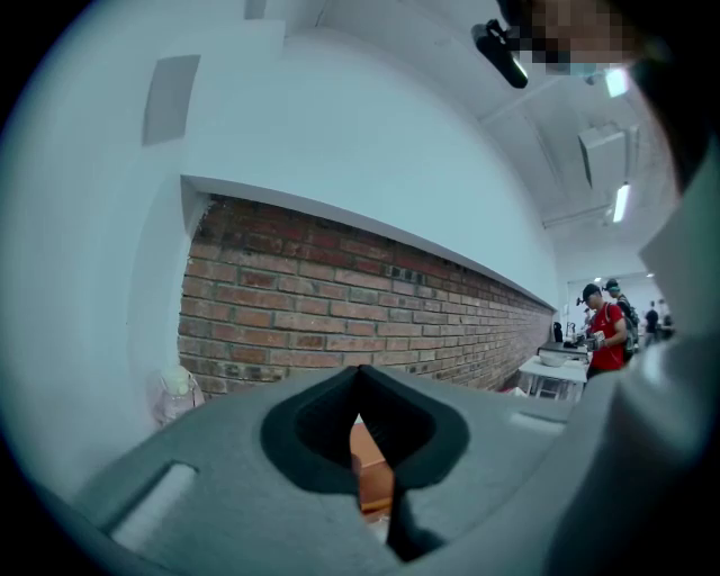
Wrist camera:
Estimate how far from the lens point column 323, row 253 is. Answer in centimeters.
56.6 cm

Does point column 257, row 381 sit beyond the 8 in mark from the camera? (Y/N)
Y

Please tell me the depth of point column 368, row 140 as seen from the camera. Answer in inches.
19.6 in

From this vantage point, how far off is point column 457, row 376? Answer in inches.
33.0 in

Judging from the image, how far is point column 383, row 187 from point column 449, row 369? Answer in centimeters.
93.1 cm

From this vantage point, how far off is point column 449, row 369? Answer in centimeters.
80.6 cm

